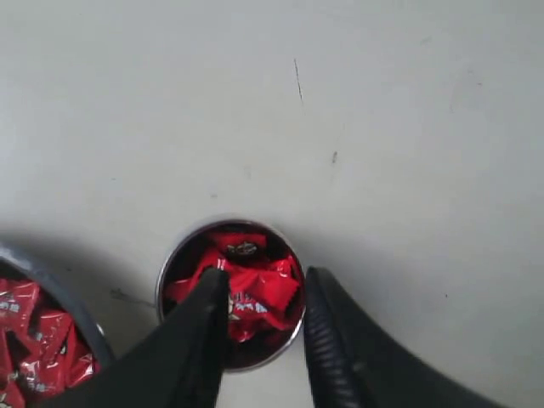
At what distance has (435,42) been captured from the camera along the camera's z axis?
0.295 metres

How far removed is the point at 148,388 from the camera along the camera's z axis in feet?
0.205

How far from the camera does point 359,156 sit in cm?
27.9

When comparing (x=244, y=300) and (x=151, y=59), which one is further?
(x=151, y=59)

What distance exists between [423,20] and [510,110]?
8.8 centimetres

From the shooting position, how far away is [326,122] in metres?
0.279

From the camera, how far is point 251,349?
0.188m

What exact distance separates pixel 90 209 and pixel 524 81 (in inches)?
12.07

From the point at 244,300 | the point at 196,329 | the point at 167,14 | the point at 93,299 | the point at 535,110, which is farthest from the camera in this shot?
the point at 535,110

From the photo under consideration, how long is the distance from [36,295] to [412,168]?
237mm

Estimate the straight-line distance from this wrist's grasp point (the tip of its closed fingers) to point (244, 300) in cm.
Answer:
6.1

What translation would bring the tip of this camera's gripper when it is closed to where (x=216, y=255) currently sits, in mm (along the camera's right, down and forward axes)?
(-25, 1, 76)

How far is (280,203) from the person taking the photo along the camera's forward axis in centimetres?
26.9

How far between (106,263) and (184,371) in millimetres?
201

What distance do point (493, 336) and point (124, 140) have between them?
0.887 feet

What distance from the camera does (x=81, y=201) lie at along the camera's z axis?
0.252m

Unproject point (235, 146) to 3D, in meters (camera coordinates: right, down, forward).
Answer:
(-0.023, -0.025, 0.268)

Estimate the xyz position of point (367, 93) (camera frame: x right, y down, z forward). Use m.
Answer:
(0.066, -0.063, 0.285)

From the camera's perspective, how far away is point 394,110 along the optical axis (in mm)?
286

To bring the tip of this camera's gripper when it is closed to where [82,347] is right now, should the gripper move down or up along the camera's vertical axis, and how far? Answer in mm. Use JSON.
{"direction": "down", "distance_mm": 55}

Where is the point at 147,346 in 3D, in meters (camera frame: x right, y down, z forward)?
(-0.022, 0.029, 0.077)

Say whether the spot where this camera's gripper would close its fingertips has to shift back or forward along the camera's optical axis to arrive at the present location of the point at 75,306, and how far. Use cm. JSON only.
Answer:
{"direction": "forward", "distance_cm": 9.1}

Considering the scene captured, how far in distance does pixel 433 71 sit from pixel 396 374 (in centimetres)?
26.6

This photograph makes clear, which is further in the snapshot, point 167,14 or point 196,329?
point 167,14

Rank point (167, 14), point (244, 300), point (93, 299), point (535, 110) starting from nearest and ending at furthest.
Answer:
point (244, 300) → point (93, 299) → point (167, 14) → point (535, 110)

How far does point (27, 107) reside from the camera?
253mm
